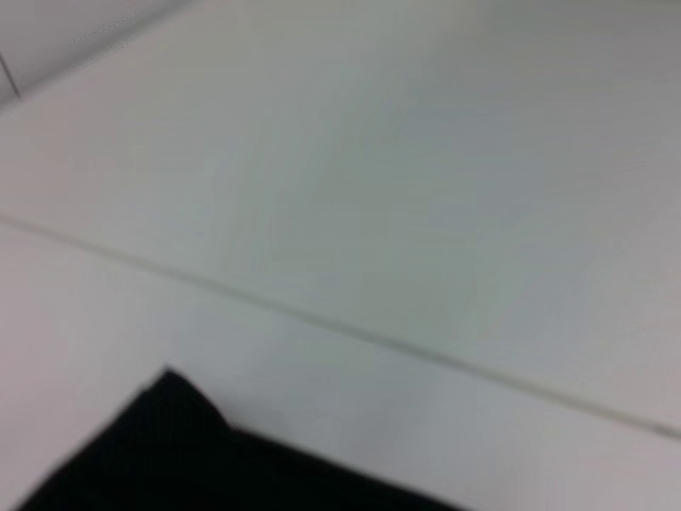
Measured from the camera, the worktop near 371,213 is 18.1 in away.
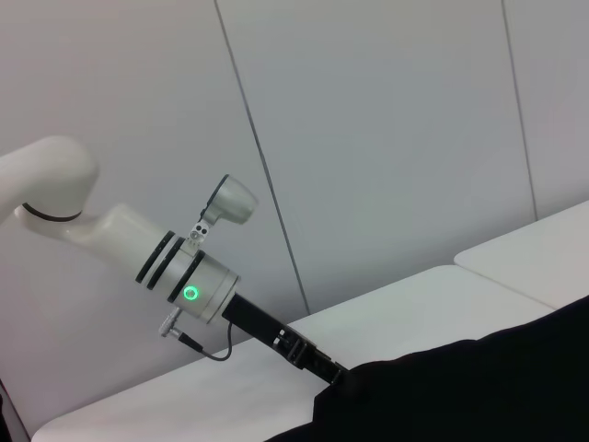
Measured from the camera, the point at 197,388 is 26.3 in away.
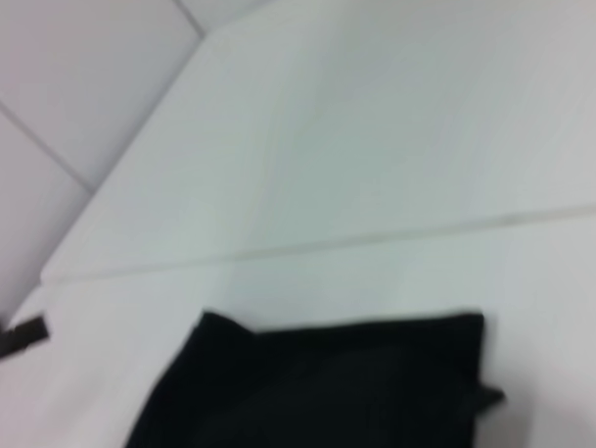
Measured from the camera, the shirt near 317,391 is 15.5 in away.
